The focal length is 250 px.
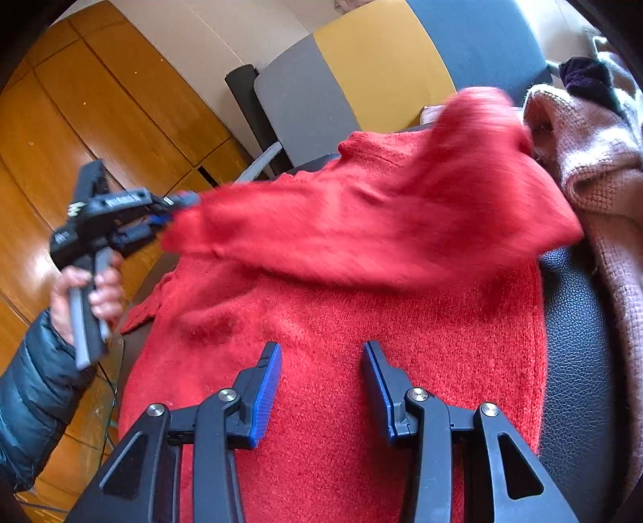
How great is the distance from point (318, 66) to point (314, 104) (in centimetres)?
17.5

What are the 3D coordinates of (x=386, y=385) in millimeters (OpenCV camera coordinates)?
(25, 40, 85)

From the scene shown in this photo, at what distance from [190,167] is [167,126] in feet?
0.960

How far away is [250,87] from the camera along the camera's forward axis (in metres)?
0.900

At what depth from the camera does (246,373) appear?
96 millimetres

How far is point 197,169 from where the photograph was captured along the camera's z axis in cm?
116.1

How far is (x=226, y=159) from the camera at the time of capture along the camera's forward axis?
4.305ft

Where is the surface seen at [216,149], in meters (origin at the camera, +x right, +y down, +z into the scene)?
(-0.613, -0.771, 1.239)

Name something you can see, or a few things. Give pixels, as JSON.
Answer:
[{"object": "black leather seat", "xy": [575, 342]}]

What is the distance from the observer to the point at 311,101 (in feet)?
2.692

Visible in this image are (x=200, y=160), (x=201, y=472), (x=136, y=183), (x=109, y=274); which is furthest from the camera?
(x=200, y=160)

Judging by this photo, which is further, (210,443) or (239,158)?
(239,158)

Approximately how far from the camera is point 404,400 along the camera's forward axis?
0.248ft

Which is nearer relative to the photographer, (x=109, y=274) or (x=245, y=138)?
(x=109, y=274)

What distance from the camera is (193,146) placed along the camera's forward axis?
1109mm

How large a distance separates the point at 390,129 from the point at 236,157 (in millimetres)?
1002

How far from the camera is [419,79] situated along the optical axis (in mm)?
595

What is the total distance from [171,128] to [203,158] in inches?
10.78
